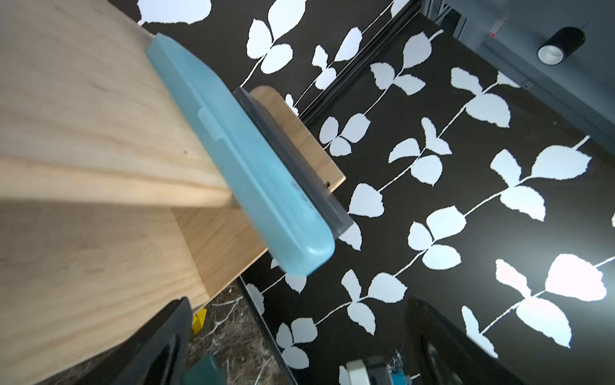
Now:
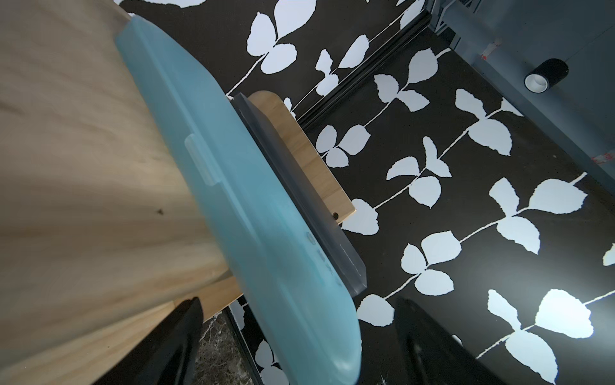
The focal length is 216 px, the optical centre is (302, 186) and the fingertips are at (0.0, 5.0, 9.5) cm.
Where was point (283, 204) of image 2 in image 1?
[274, 161]
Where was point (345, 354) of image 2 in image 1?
[316, 247]
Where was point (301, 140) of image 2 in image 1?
[296, 124]
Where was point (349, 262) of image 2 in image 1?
[332, 211]
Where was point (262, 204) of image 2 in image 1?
[255, 156]
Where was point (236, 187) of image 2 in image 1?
[235, 143]
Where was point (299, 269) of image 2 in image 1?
[283, 198]
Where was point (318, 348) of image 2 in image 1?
[294, 238]
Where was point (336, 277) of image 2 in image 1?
[317, 214]
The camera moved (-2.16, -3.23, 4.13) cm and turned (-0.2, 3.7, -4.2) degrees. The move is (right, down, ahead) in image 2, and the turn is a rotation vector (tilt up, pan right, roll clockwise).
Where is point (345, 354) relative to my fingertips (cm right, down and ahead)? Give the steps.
Match in image 1: (316, 247)
Lens distortion: small
Without the rotation = (316, 247) rotated by (0.2, -3.7, 4.2) degrees = (298, 246)
Disparity in y = 246 - 354 = -108 px
Pixels from centre = 246 - 186 = 60 px
Depth = (focal length * move down - pixels from centre * move ahead) / disparity = (216 * (-3.23) - 60 * 4.13) / (-108) = (-697.68 - 247.8) / (-108) = -945.48 / (-108) = 8.8 cm
Right of the camera ~ 1.8 cm
Down from the camera ~ 6.4 cm
From the fingertips = (right, down, depth) - fingertips = (1.8, 6.4, 8.8) - (0.0, 5.0, 9.5) = (1.8, 1.4, -0.7) cm
Between the fingers? yes
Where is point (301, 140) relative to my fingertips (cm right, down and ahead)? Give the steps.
Match in image 1: (296, 124)
Lens distortion: small, but non-square pixels can throw off triangulation
Depth by eye ~ 27.0 cm
Right of the camera ~ 0.0 cm
Down from the camera ~ -5.5 cm
From the fingertips = (right, down, depth) - fingertips = (0.0, -5.5, 27.0) - (0.0, 5.0, 9.5) = (0.0, -10.5, 17.5) cm
Between the fingers? no
